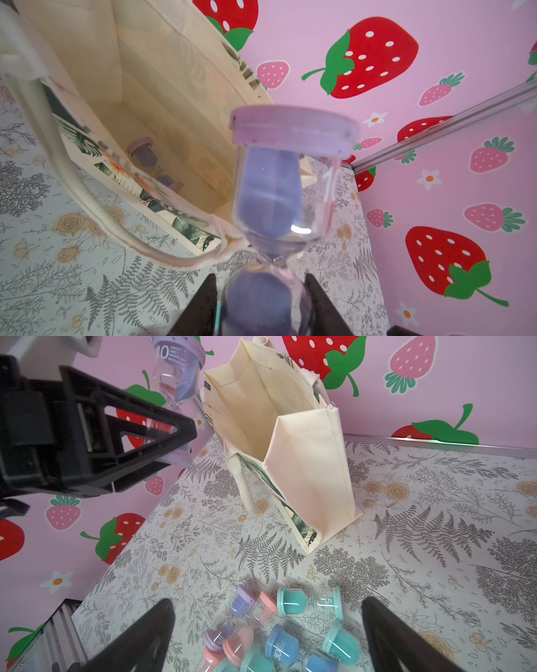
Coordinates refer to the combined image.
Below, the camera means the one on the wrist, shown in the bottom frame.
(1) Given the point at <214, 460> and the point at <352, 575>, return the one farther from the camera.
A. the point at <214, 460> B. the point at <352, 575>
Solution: A. the point at <214, 460>
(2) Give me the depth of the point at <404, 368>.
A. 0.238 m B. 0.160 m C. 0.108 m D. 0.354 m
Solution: D. 0.354 m
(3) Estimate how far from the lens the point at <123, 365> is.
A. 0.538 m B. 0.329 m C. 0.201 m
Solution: A. 0.538 m
